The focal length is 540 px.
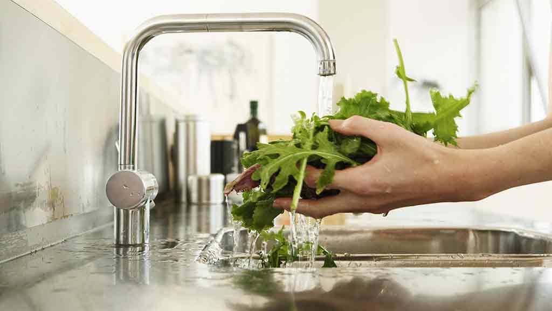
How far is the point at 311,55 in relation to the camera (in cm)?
440

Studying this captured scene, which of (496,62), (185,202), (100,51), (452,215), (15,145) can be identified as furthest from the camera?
(496,62)

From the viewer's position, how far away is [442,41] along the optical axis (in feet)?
15.8

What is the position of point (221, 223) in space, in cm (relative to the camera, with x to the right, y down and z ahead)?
(-12, 15, 121)

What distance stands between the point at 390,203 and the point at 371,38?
4.38 meters

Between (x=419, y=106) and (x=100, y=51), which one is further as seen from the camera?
(x=419, y=106)

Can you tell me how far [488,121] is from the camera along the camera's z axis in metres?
5.17

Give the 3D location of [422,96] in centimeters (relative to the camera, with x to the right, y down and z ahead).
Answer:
(134, -54, 492)

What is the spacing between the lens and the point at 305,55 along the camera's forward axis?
4410 millimetres

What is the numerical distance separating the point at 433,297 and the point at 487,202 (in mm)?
2924

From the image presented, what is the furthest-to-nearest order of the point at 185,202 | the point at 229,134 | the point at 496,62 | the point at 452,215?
the point at 496,62
the point at 229,134
the point at 185,202
the point at 452,215

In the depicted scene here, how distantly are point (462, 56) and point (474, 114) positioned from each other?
645mm

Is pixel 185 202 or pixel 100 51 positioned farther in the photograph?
pixel 185 202

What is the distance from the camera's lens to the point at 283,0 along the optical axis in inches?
174

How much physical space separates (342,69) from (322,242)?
150 inches

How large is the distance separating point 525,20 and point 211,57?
264 centimetres

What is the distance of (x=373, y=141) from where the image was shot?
0.55 meters

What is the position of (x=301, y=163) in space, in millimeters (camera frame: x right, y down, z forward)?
(24, 8, 519)

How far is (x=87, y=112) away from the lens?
104 centimetres

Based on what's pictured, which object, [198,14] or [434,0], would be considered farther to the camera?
[434,0]

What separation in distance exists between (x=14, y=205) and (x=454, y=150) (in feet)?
1.79

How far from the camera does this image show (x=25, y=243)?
0.72 m

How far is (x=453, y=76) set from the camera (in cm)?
483
